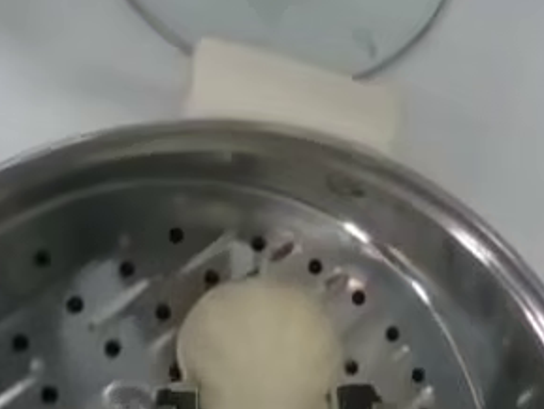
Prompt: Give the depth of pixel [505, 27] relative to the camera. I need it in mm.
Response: 495 mm

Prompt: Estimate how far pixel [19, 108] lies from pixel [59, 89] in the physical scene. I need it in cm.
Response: 2.7 cm

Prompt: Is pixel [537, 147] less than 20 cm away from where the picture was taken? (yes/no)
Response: No

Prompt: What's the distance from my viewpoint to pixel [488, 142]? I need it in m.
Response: 0.484 m

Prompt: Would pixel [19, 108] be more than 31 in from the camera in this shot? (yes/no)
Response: No

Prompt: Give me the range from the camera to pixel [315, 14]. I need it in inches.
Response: 17.4 in

